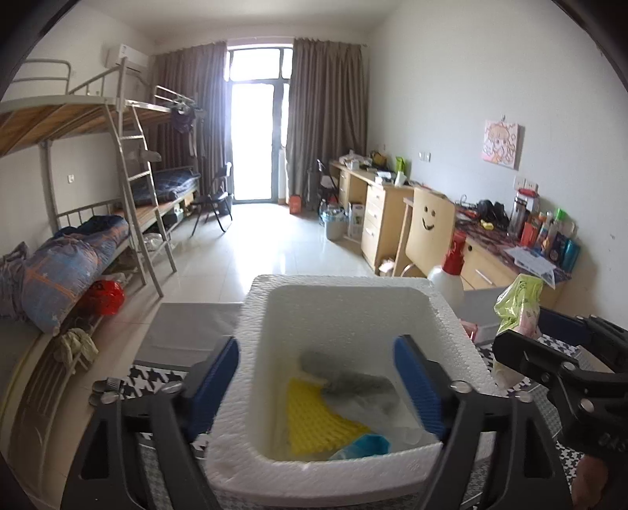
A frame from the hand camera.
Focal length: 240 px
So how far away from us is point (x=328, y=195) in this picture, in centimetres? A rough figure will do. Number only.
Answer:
301
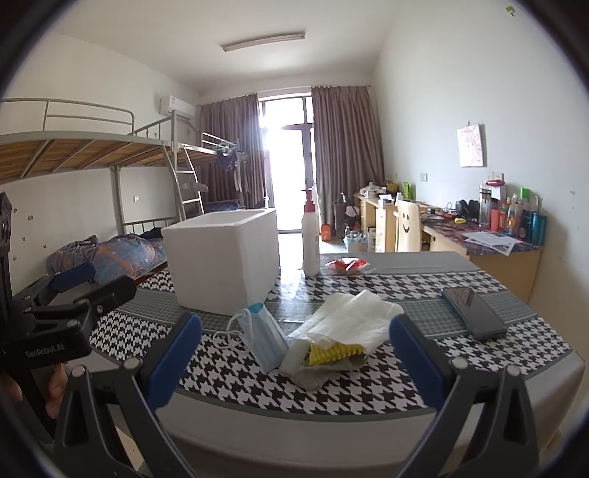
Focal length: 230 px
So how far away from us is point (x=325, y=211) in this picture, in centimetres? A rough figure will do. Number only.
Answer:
387
